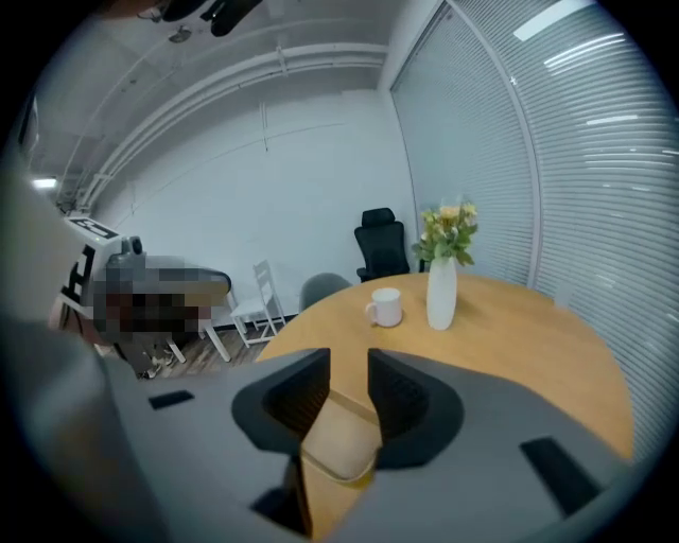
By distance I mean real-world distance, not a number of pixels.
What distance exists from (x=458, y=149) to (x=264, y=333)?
2460 millimetres

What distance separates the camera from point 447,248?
1.001ft

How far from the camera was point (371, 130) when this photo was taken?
1423mm

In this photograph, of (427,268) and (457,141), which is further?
(427,268)

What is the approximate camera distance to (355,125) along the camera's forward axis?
1.398 m

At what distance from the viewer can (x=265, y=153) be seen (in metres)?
1.400

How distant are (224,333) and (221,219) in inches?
61.86

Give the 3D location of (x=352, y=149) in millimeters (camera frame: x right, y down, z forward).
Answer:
(96, -1293, 1475)

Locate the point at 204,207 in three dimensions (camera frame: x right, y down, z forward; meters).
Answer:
(-1.659, -0.741, 1.474)

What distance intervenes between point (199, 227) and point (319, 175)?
1579 millimetres

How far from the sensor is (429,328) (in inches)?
16.05

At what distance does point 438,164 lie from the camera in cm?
96.1

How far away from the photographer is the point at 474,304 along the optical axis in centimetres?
44.7

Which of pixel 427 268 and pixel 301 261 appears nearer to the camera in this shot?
pixel 427 268

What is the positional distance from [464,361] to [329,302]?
515mm

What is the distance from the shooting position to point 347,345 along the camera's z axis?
414 mm

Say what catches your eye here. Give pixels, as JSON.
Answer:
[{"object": "container", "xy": [337, 437]}]

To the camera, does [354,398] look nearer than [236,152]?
Yes
